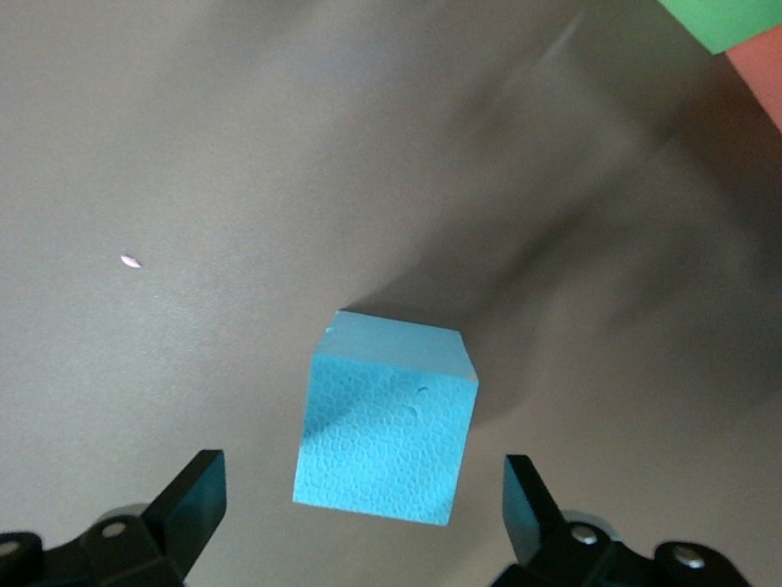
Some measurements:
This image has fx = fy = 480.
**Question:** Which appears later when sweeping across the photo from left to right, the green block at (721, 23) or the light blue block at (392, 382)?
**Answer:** The green block

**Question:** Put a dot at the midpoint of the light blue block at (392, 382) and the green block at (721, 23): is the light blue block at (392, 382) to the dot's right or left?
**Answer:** Left

